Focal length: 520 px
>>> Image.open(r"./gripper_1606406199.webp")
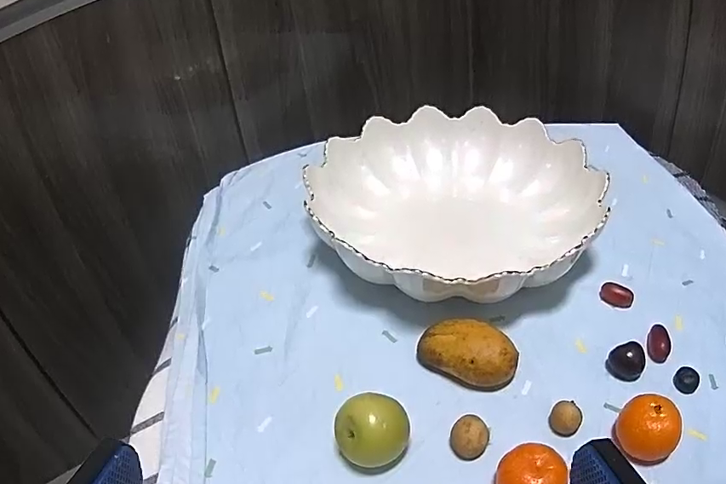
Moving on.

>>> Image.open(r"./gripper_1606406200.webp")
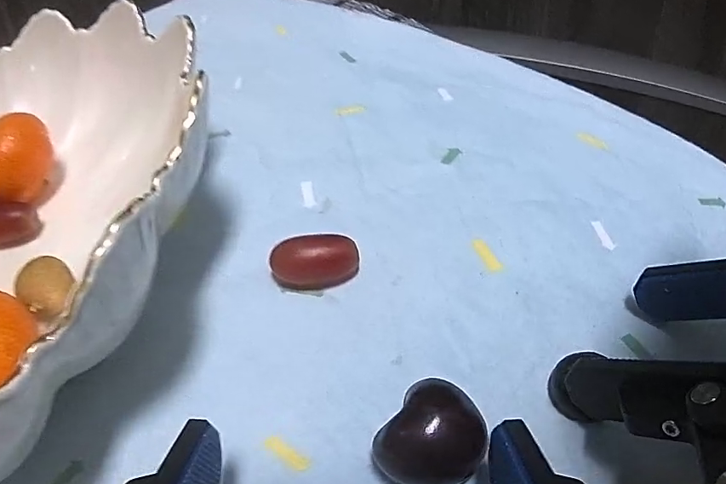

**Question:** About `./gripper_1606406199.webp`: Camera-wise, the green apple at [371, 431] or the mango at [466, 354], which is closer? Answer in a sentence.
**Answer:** The nearer to the camera, of the green apple at [371, 431] and the mango at [466, 354], is the green apple.

